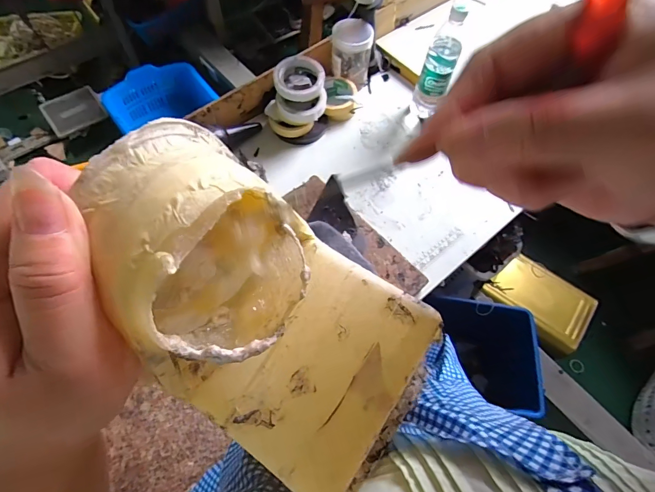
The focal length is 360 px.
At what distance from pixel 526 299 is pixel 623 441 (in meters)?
0.429

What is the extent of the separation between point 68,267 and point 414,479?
179 mm

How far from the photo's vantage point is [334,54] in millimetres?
810

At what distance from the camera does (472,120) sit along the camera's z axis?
12.6cm

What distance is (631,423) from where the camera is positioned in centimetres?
121.5

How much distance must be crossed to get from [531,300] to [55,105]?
205.5 cm

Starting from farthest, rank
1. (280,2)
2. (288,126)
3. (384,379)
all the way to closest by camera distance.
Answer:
(280,2) → (288,126) → (384,379)

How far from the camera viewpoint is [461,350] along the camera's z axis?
1.101 m

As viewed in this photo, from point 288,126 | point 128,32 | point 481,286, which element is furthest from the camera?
point 128,32

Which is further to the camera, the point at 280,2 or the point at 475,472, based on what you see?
the point at 280,2

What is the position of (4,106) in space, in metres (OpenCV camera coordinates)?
(-1.426, -0.613, 1.582)

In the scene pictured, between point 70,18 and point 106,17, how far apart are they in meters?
0.265

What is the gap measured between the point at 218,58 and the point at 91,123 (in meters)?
0.637

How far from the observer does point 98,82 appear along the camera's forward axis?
170.6 centimetres

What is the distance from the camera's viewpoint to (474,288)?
1.165 metres

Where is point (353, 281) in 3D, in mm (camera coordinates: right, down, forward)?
(13, 18, 180)

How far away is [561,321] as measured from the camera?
1161mm

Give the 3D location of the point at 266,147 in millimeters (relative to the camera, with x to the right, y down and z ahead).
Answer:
(-131, -211, 786)

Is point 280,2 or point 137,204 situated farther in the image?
point 280,2

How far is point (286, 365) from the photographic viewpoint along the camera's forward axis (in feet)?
0.538

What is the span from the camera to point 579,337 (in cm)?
116.4

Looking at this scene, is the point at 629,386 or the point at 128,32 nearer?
the point at 629,386

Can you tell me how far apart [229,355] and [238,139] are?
71.3 centimetres
